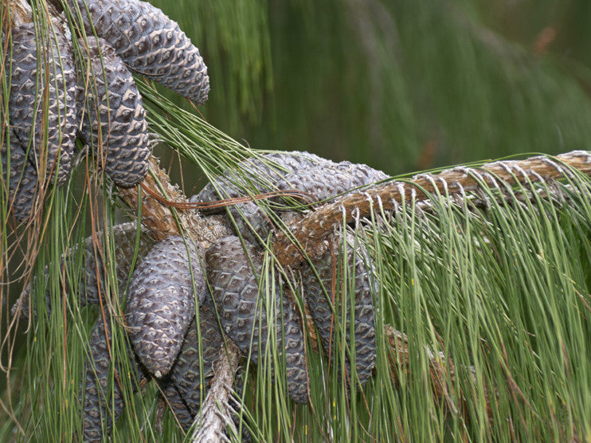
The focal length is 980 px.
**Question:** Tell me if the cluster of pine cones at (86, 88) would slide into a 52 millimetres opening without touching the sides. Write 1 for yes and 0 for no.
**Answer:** 0

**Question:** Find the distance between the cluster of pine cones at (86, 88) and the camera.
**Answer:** Looks like 487 millimetres.

